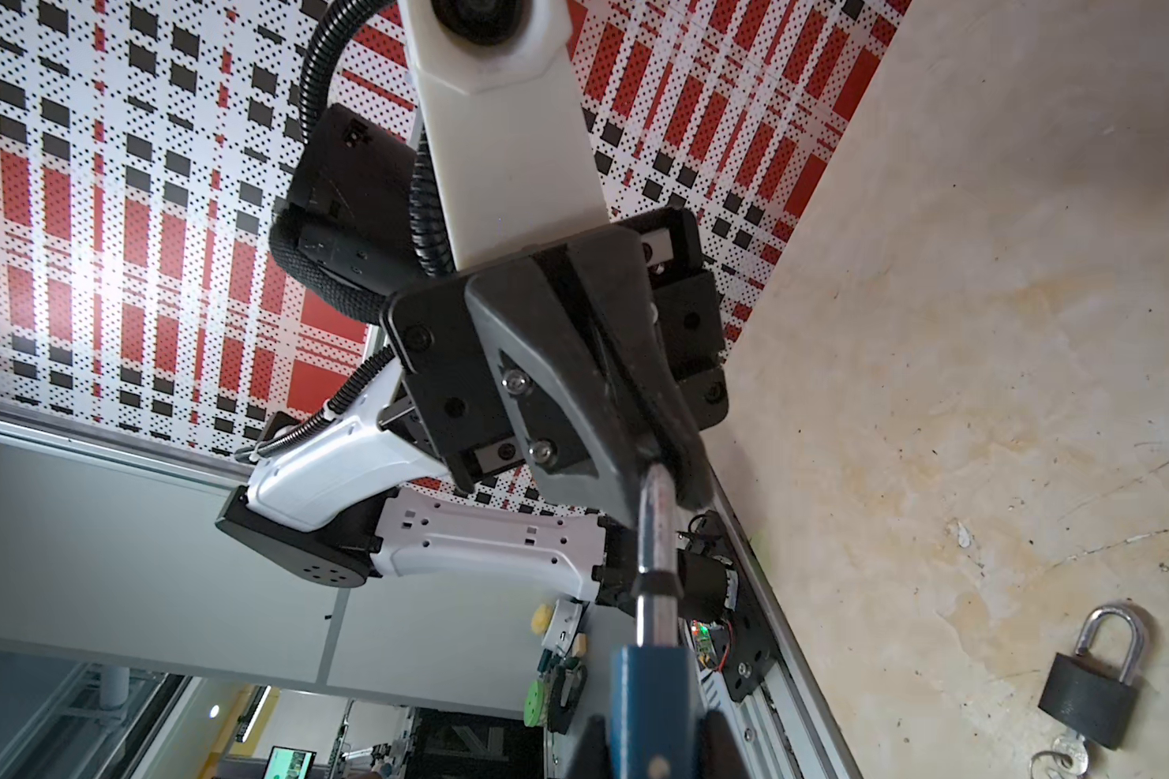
Q1. Need depth of the black padlock at 1084,698 from the camera. Use a full sentence.
A1. The image puts the black padlock at 1084,698 at a depth of 24.8 cm.

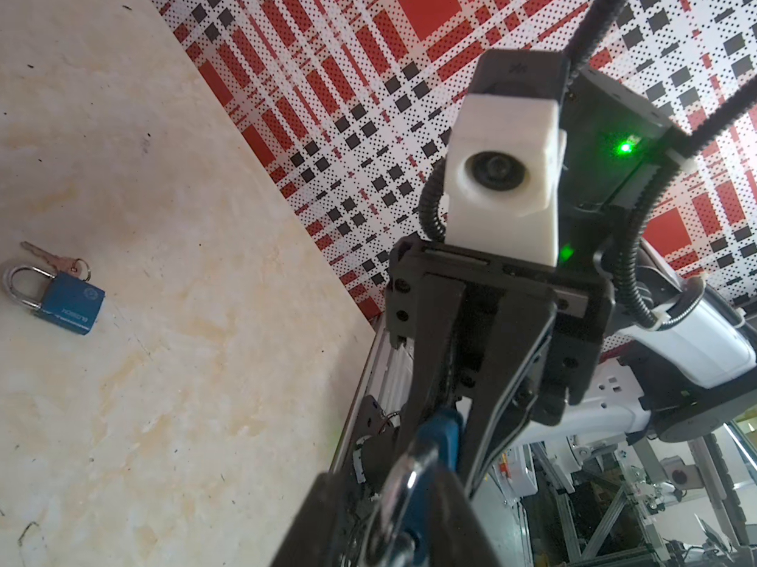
Q2. Need depth of the blue padlock at 73,299 from the camera. Use a full sentence.
A2. The image puts the blue padlock at 73,299 at a depth of 30.9 cm.

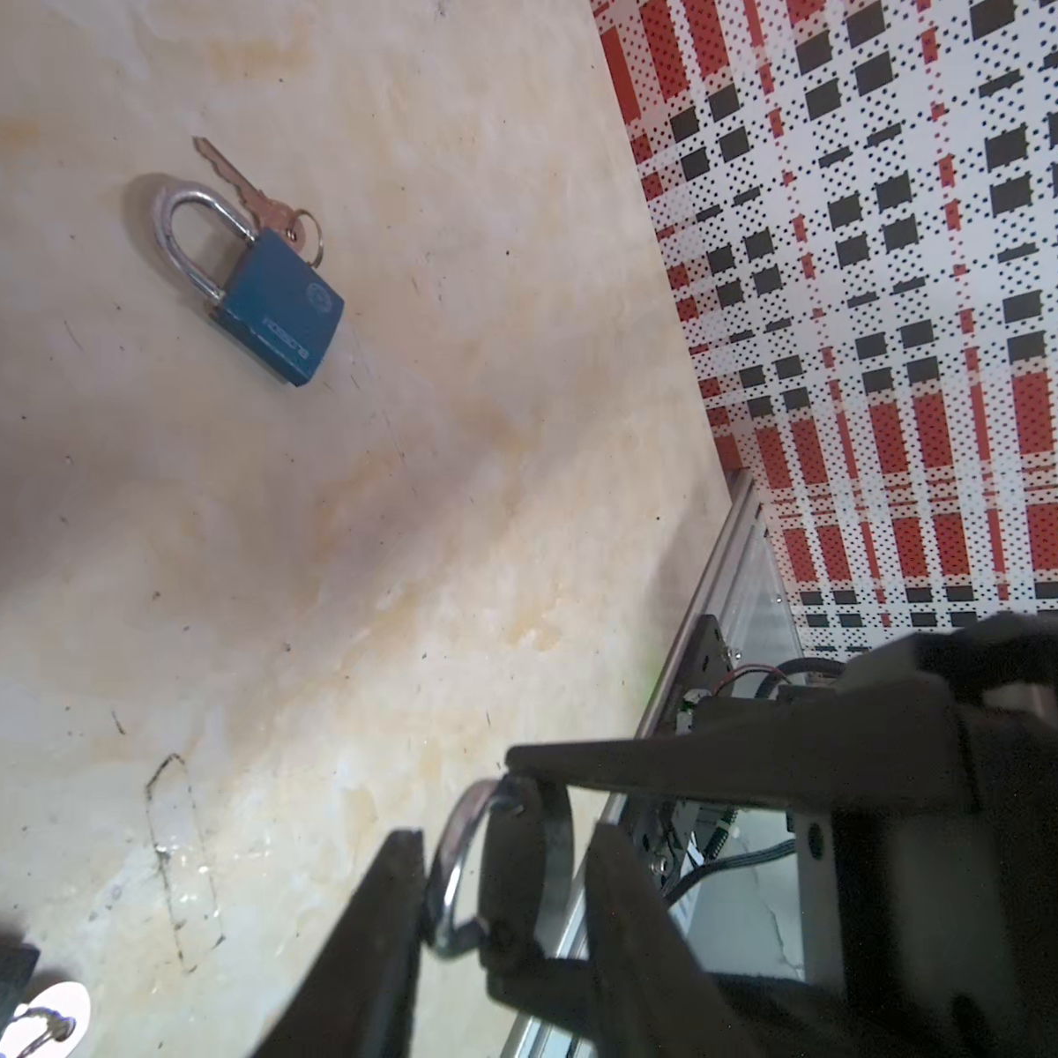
Q3. Need depth of the blue padlock at 277,306 from the camera. Use a full sentence.
A3. The image puts the blue padlock at 277,306 at a depth of 19.7 cm.

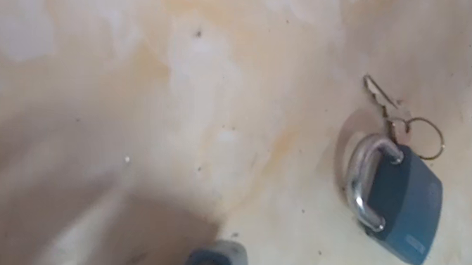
Q4. Need depth of the dark blue padlock at 392,190 from the camera. Use a full sentence.
A4. The image puts the dark blue padlock at 392,190 at a depth of 18.7 cm.

